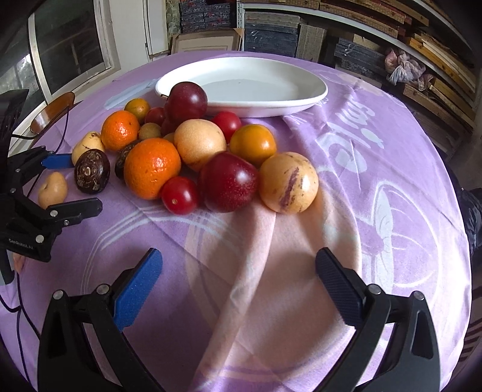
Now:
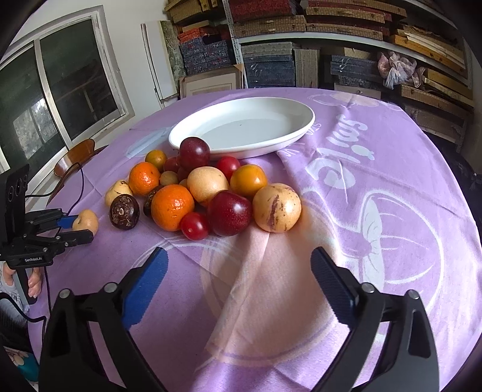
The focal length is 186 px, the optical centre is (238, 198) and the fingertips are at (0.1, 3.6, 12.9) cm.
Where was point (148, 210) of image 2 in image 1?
[121, 170]
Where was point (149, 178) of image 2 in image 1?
[126, 130]
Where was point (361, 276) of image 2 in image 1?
[373, 276]
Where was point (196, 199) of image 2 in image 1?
[185, 159]
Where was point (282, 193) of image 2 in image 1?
[303, 166]
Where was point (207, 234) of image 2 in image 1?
[195, 207]
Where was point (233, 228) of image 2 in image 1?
[235, 203]
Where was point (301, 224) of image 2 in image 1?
[314, 207]
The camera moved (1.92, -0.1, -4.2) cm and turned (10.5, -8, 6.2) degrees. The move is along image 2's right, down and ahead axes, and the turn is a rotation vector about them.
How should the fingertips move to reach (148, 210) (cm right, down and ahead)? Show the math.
In image 1: (121, 170)
Lens distortion: too large to triangulate
Depth ≈ 19.6 cm
Right of the camera ≈ -10.3 cm
Down from the camera ≈ 1.3 cm
Offset = (right, down, depth) - fingertips = (-10.3, 1.3, 19.6) - (0.1, 3.6, 12.9) = (-10.4, -2.3, 6.7) cm
Is that point where the fingertips would close? no
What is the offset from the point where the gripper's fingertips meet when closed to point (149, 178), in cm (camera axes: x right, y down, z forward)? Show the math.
In image 1: (126, 130)
Lens distortion: too large to triangulate
Depth ≈ 22.3 cm
Right of the camera ≈ -11.6 cm
Down from the camera ≈ -2.6 cm
Offset = (right, down, depth) - fingertips = (-11.6, -2.6, 22.3) - (0.1, 3.6, 12.9) = (-11.7, -6.2, 9.4) cm
Is that point where the fingertips would close? no
